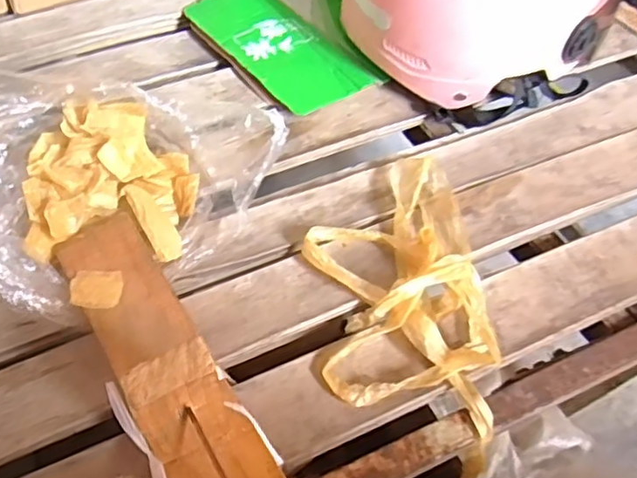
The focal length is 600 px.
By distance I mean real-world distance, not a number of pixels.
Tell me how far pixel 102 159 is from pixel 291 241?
0.16 metres

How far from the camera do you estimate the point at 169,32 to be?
60.9 centimetres

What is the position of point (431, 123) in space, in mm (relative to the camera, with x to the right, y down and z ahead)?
(101, -108, 580)

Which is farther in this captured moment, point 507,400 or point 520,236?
point 520,236

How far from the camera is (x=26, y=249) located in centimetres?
39.9

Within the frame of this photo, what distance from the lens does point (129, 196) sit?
0.44 metres

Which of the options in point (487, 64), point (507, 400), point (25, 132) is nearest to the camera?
point (507, 400)

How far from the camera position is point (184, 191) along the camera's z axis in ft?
1.52

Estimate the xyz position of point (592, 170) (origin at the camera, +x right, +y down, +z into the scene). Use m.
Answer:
(0.227, -0.059, 0.555)

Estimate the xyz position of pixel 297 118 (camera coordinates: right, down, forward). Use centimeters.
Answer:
(-2.1, -10.9, 54.5)

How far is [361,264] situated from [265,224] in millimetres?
80

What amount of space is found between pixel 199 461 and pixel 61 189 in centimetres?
21.4

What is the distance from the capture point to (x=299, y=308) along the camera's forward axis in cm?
43.8

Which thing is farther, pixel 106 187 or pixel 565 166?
pixel 565 166

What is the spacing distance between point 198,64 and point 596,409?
0.70m

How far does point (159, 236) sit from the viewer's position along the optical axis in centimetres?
42.8

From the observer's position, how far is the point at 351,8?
57.1 cm

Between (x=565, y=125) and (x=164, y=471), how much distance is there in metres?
0.46

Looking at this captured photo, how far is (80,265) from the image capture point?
15.88 inches

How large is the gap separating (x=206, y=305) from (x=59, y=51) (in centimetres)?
33.0

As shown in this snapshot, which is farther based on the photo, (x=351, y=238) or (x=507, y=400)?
(x=351, y=238)

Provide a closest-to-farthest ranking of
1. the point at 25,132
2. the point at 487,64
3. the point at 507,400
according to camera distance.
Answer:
the point at 507,400 → the point at 25,132 → the point at 487,64

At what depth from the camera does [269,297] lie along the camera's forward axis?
17.38 inches
